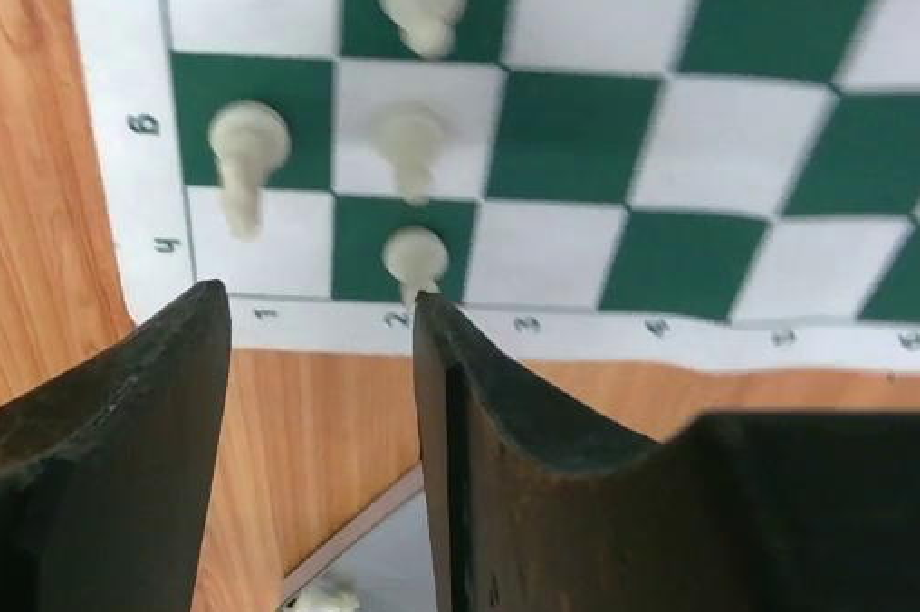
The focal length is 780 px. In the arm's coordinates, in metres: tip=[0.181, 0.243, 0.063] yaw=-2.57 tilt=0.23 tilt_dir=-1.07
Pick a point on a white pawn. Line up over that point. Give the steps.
White pawn: at (247, 131)
Where the gripper would land: (322, 160)
Gap right in the image ≈ -0.017 m
Gap up in the image ≈ 0.010 m
Image right, in the arm's axes = (cos(yaw), sin(yaw)) = (cos(-2.57), sin(-2.57)) = (-0.841, -0.541)
Image up, in the arm's axes = (-sin(yaw), cos(yaw)) = (0.541, -0.841)
Move = gap right · image right + gap up · image up = -0.017 · (-0.841, -0.541) + 0.010 · (0.541, -0.841) = (0.020, 0.001) m
Target = tip + move = (0.181, 0.243) + (0.020, 0.001) = (0.201, 0.244) m
Length of the move = √(0.020² + 0.001²) = 0.02002 m
Lined up before moving (within 0.02 m)? 0.02002 ≥ 0.02, so no
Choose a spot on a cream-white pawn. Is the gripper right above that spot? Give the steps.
Cream-white pawn: at (406, 124)
Where the gripper would land: (322, 160)
Gap right in the image ≈ 0.019 m
Gap up in the image ≈ 0.011 m
Image right, in the arm's axes = (cos(yaw), sin(yaw)) = (cos(-2.57), sin(-2.57)) = (-0.841, -0.541)
Image up, in the arm's axes = (-sin(yaw), cos(yaw)) = (0.541, -0.841)
Move = gap right · image right + gap up · image up = 0.019 · (-0.841, -0.541) + 0.011 · (0.541, -0.841) = (-0.010, -0.020) m
Target = tip + move = (0.181, 0.243) + (-0.010, -0.020) = (0.171, 0.223) m
Length of the move = √((-0.010)² + (-0.020)²) = 0.022 m
Lined up (within 0.02 m)? 0.022 ≥ 0.02, so no
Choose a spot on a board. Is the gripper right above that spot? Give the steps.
Board: at (776, 87)
Where the gripper would land: (322, 160)
Gap right in the image ≈ 0.103 m
Gap up in the image ≈ 0.019 m
Image right, in the arm's axes = (cos(yaw), sin(yaw)) = (cos(-2.57), sin(-2.57)) = (-0.841, -0.541)
Image up, in the arm's axes = (-sin(yaw), cos(yaw)) = (0.541, -0.841)
Move = gap right · image right + gap up · image up = 0.103 · (-0.841, -0.541) + 0.019 · (0.541, -0.841) = (-0.076, -0.072) m
Target = tip + move = (0.181, 0.243) + (-0.076, -0.072) = (0.105, 0.171) m
Length of the move = √((-0.076)² + (-0.072)²) = 0.105 m
Lined up (within 0.02 m)? 0.105 ≥ 0.02, so no
